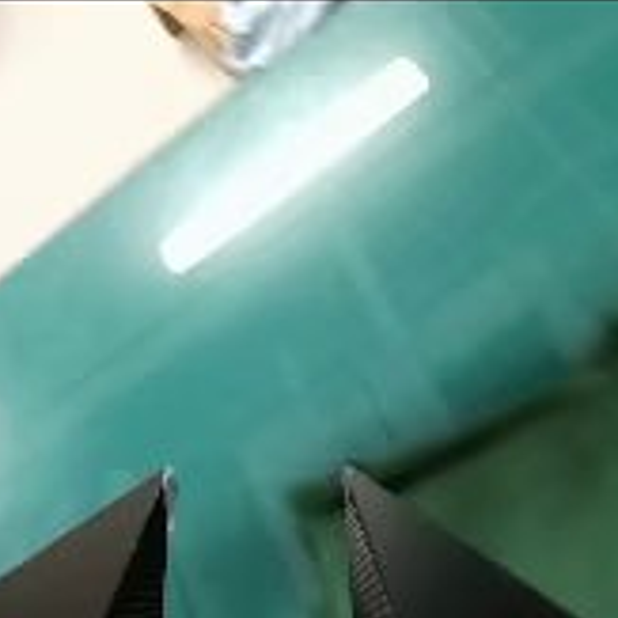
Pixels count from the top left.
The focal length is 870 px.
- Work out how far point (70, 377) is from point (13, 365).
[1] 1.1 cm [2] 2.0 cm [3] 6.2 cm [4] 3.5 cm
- 3
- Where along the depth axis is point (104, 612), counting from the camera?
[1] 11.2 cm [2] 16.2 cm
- 1
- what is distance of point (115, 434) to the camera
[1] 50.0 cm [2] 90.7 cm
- 1
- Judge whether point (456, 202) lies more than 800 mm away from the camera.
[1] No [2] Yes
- 1
